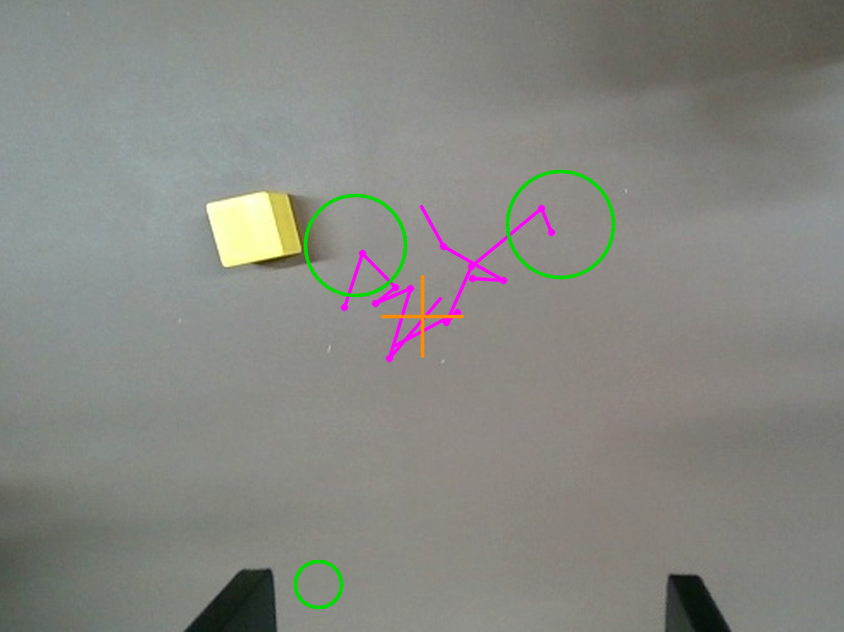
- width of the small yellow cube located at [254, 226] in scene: 62 mm.
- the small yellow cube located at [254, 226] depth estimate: 505 mm.
